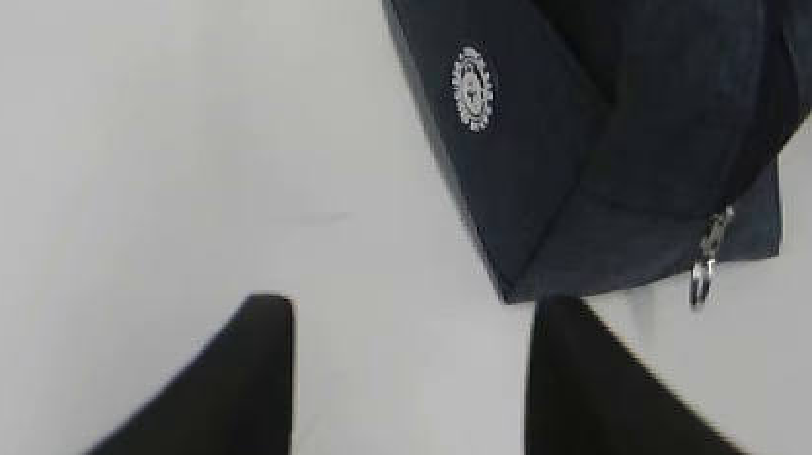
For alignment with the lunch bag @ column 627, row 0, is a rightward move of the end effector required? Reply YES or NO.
YES
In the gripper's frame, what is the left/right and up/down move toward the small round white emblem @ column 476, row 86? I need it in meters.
right 0.029m and down 0.064m
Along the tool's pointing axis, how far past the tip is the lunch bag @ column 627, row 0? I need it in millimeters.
approx. 155mm
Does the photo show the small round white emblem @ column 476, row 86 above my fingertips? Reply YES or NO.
YES
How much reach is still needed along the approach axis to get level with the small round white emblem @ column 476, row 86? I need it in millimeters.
approx. 254mm
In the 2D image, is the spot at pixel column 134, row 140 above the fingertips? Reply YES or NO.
YES
